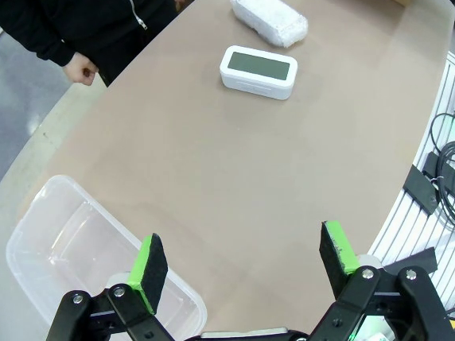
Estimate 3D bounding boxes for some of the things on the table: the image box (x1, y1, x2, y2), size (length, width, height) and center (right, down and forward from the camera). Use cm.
white digital clock: [220, 45, 298, 99]; [13.4, 7.8, 4.6]; [5.8, -17.7, 51.1] cm

